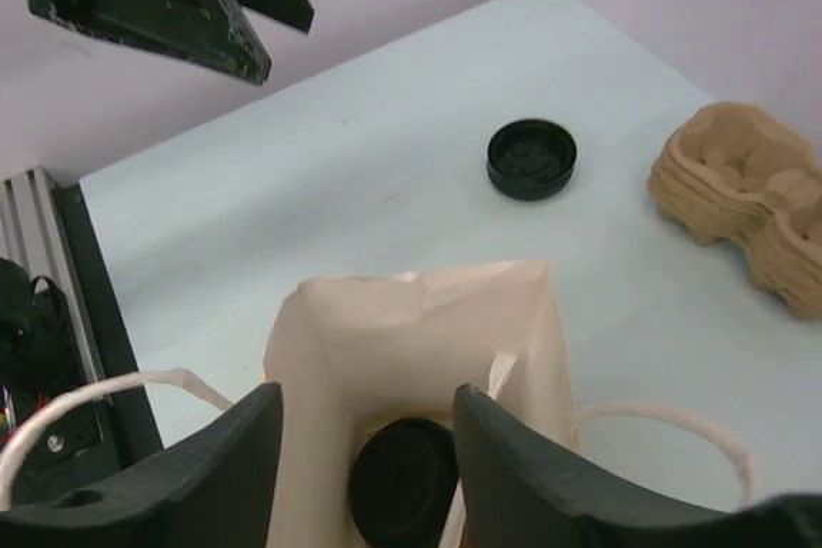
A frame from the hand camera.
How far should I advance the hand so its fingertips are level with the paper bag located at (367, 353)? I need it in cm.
~9.9 cm
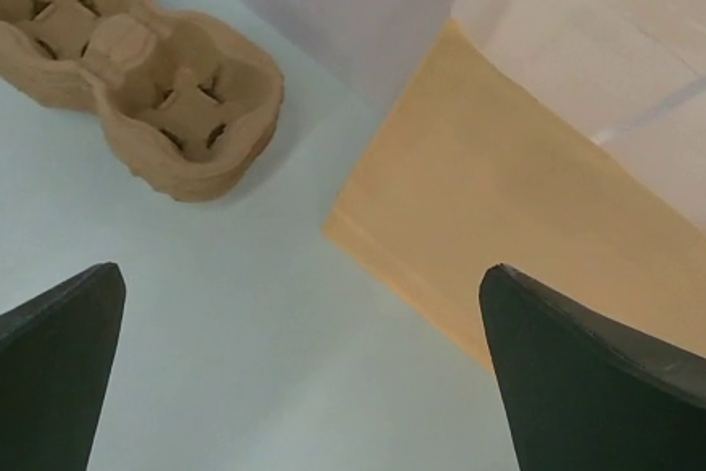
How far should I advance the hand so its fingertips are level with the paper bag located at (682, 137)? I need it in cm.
~16.2 cm
